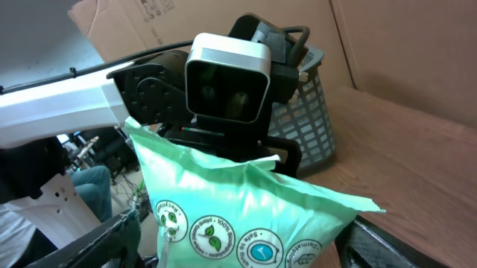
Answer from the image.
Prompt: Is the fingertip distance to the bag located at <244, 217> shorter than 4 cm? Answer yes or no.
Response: yes

